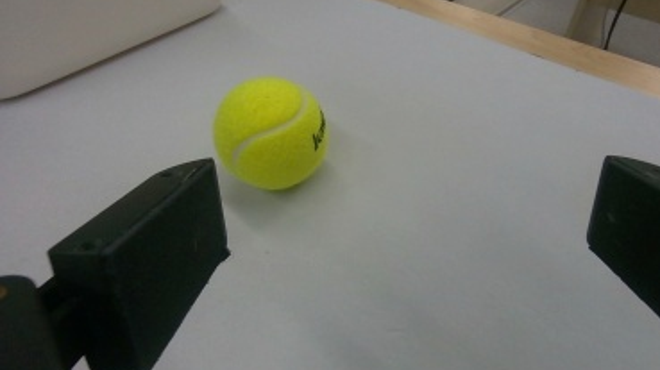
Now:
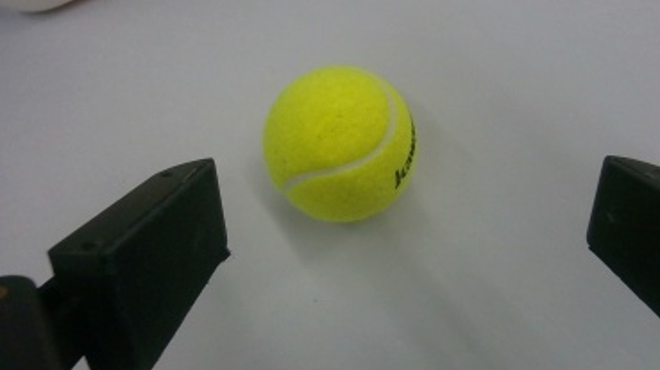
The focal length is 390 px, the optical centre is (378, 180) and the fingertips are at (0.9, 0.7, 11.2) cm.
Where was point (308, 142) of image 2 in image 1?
[247, 115]
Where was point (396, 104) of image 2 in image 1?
[306, 93]
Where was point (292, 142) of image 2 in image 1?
[236, 119]
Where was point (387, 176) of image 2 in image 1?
[306, 136]
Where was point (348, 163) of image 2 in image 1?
[277, 126]
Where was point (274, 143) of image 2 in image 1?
[223, 125]
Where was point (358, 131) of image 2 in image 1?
[281, 105]
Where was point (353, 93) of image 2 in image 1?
[275, 84]
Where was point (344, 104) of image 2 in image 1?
[269, 90]
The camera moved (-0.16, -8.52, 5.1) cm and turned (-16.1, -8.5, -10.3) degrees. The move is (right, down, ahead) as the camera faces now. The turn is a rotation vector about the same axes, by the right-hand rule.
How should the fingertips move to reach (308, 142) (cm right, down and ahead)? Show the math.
Match in image 1: (247, 115)
Lens distortion: small
Without the rotation = (247, 115) rotated by (16.1, 8.5, 10.3) degrees = (324, -21)
Disparity in y = -21 - 142 = -163 px
Pixels from centre = -21 - 180 = -201 px
Depth = (focal length × move down - pixels from centre × move ahead) / disparity = (390 × (-8.52) - (-201) × 5.1) / (-163) = (-3322.8 - (-1025.1)) / (-163) = -2297.7 / (-163) = 14.1 cm
Right of the camera = (x - centre x) × depth / focal length = (308 - 378) × 14.1 / 390 = -2.5 cm
Down from the camera = (y - centre y) × depth / focal length = (142 - 180) × 14.1 / 390 = -1.4 cm
Offset = (right, down, depth) - fingertips = (-2.5, -1.4, 14.1) - (0.9, 0.7, 11.2) = (-3.4, -2.1, 2.9) cm
Between the fingers? no
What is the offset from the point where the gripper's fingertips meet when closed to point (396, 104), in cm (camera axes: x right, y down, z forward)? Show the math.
Match in image 1: (306, 93)
Lens distortion: small
Without the rotation = (306, 93) rotated by (16.1, 8.5, 10.3) degrees = (389, -38)
Disparity in y = -38 - 104 = -142 px
Pixels from centre = -38 - 180 = -218 px
Depth = (focal length × move down - pixels from centre × move ahead) / disparity = (390 × (-8.52) - (-218) × 5.1) / (-142) = (-3322.8 - (-1111.8)) / (-142) = -2211 / (-142) = 15.6 cm
Right of the camera = (x - centre x) × depth / focal length = (396 - 378) × 15.6 / 390 = 0.7 cm
Down from the camera = (y - centre y) × depth / focal length = (104 - 180) × 15.6 / 390 = -3.0 cm
Offset = (right, down, depth) - fingertips = (0.7, -3.0, 15.6) - (0.9, 0.7, 11.2) = (-0.2, -3.7, 4.4) cm
Between the fingers? no
